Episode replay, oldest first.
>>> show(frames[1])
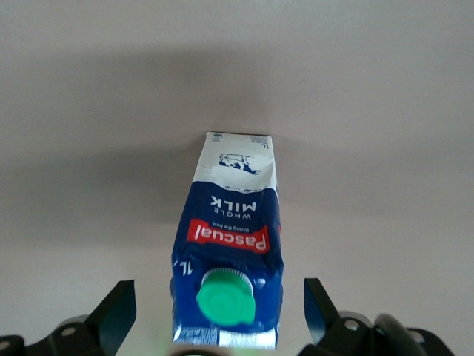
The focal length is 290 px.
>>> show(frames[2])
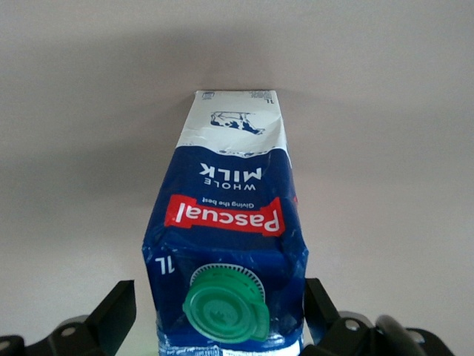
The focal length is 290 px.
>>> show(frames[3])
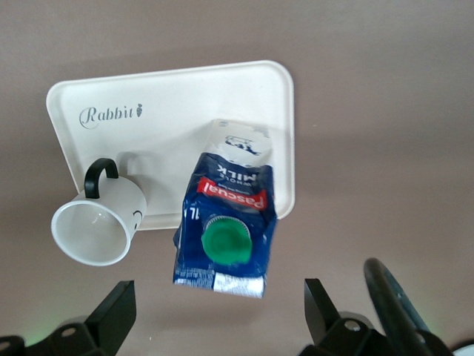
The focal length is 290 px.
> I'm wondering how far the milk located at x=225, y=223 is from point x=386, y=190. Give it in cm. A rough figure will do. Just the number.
30
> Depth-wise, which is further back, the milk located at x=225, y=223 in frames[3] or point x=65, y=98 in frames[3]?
point x=65, y=98 in frames[3]
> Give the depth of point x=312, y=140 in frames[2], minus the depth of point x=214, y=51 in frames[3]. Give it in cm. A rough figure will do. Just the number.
-4
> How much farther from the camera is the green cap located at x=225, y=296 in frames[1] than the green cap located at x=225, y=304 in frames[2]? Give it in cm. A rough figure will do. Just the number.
5
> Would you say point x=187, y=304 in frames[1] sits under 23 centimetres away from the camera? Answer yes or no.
Yes.
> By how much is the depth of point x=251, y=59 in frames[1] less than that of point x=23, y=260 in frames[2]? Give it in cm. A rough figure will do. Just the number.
9
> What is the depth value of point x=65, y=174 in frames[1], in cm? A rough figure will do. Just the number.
35
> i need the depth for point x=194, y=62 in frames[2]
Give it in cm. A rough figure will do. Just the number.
25
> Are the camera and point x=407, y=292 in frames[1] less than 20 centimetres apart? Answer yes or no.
No.
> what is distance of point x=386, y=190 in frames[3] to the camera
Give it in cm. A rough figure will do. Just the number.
41
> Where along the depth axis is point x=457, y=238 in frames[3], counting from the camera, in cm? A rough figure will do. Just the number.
44
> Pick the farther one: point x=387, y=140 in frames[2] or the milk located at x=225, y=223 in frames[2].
point x=387, y=140 in frames[2]
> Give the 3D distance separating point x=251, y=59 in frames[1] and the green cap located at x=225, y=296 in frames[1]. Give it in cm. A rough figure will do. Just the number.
23
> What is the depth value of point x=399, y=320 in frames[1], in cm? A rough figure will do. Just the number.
48
